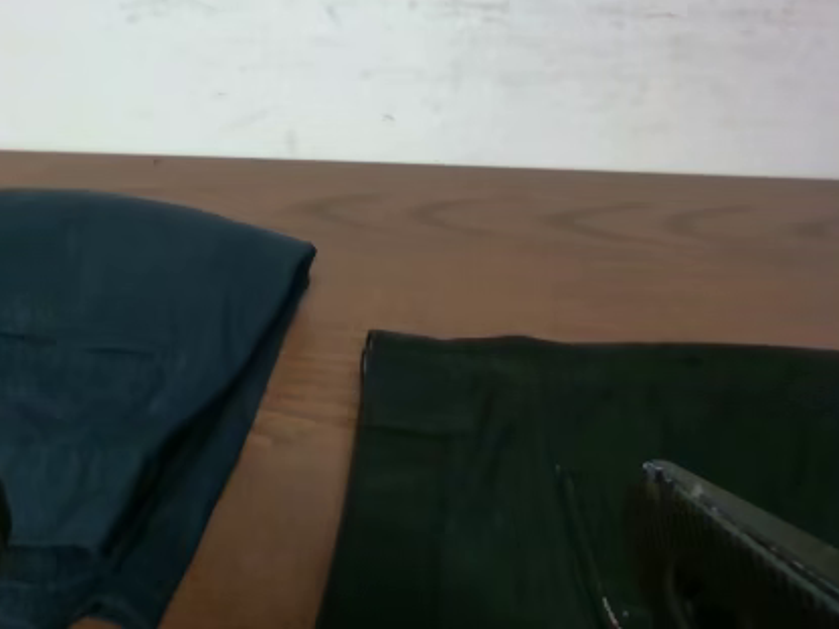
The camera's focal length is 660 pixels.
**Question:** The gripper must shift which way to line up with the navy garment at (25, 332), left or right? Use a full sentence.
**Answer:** To grasp the navy garment at (25, 332), the jaws have to slide left.

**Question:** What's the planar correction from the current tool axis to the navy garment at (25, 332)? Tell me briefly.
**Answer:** Move the gripper 14 cm left and 10 cm down.

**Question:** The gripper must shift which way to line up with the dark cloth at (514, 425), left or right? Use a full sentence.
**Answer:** To grasp the dark cloth at (514, 425), the jaws have to slide right.

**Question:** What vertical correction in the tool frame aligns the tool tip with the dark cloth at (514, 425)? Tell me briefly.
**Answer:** Move the gripper 14 cm down.

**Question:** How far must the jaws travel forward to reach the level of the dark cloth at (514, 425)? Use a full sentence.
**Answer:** The fingertips would draw even with the dark cloth at (514, 425) after a forward move of 18 cm.

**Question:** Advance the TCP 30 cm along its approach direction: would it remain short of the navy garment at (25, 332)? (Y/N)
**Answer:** N.

